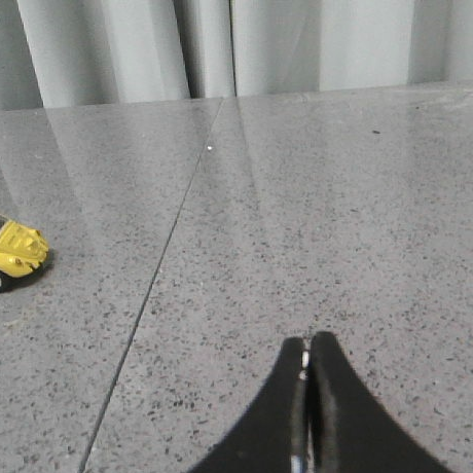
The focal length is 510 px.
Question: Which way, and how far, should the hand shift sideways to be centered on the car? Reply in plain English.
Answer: It comes to 6.6 inches to the left.

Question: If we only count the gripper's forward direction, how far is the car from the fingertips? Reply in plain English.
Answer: Roughly 6.5 inches ahead of the tips.

